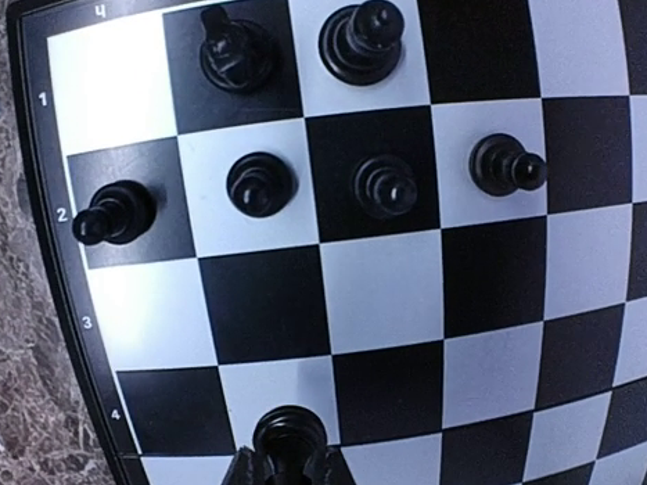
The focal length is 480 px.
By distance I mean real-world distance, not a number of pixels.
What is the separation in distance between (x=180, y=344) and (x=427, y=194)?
77 mm

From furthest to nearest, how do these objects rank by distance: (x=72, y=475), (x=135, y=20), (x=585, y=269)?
1. (x=72, y=475)
2. (x=585, y=269)
3. (x=135, y=20)

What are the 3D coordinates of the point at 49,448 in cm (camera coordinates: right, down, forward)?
(-10.5, 8.1, 15.1)

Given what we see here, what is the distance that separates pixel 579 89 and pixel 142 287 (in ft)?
0.429

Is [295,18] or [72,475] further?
[72,475]

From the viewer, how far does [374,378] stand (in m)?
0.130

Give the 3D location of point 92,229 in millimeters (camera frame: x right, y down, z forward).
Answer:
(-50, -3, 94)

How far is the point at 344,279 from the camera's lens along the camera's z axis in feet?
0.401

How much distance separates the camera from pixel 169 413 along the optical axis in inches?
5.13

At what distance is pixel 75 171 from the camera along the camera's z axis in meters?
0.111

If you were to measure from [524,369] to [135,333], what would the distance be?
11.4cm

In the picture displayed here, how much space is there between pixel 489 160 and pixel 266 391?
0.086 meters

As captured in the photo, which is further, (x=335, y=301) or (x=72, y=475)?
(x=72, y=475)

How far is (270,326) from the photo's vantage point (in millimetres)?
124

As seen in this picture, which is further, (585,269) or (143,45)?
(585,269)

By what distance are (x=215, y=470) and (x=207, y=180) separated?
9.1 centimetres

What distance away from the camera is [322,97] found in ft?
0.362

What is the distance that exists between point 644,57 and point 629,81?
1.0 centimetres

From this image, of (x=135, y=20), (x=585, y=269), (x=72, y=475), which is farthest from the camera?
(x=72, y=475)

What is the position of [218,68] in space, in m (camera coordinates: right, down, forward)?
(-0.023, -0.038, 0.097)

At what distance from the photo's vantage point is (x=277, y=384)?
12.9 cm

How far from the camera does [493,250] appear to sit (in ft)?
0.402

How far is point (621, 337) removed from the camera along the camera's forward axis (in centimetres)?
13.3
